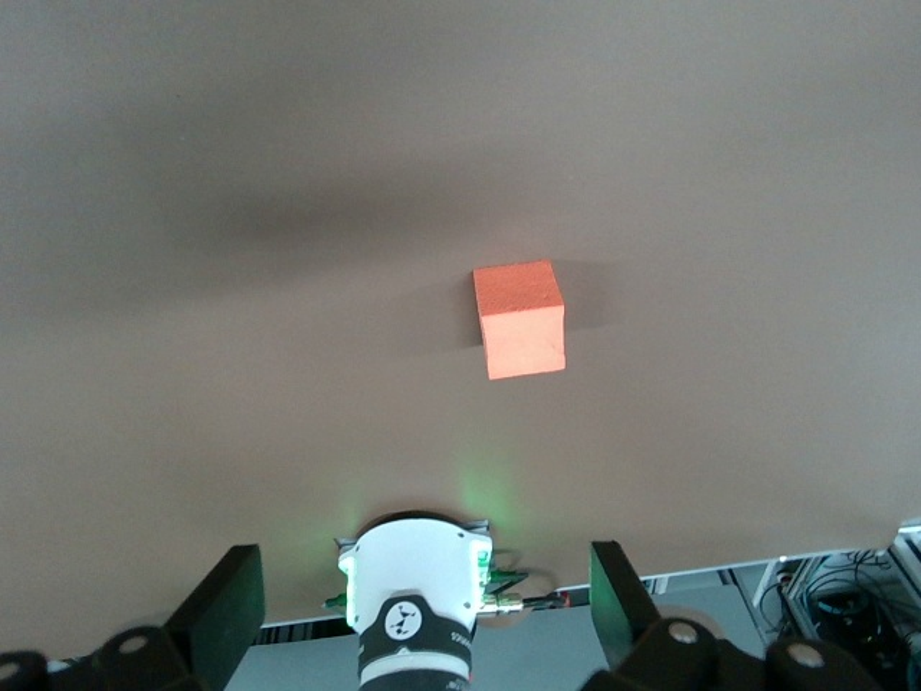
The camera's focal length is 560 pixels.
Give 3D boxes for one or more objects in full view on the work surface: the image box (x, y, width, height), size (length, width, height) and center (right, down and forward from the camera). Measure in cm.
- orange cube: [473, 261, 93, 119], [6.3, 5.9, 5.7], [4.4, -2.2, 42.8] cm

